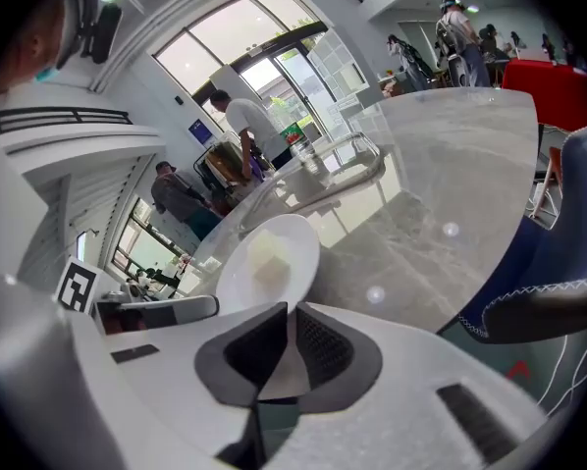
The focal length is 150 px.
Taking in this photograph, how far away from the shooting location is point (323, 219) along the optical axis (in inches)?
8.04

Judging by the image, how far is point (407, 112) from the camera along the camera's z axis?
10.25 inches

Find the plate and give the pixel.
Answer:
[294,239]

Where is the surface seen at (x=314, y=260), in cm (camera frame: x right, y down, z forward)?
(1.8, 2.2, 12.6)

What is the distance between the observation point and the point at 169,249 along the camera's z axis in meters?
3.464

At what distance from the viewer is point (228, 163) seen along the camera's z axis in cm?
242.7

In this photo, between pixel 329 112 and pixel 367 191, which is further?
pixel 329 112

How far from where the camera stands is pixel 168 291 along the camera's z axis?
3505 mm

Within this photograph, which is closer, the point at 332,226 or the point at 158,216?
the point at 332,226

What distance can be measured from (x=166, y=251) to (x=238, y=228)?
15.223 feet

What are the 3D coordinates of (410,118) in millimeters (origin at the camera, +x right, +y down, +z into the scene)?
(278, -271, 234)

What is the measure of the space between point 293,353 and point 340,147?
16.98 inches

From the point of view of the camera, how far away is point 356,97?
1.641 meters

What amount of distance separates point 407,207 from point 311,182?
8.42 inches

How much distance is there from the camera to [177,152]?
2.307m

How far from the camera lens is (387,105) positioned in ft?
1.282

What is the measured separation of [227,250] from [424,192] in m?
0.395

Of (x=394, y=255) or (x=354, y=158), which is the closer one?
(x=394, y=255)
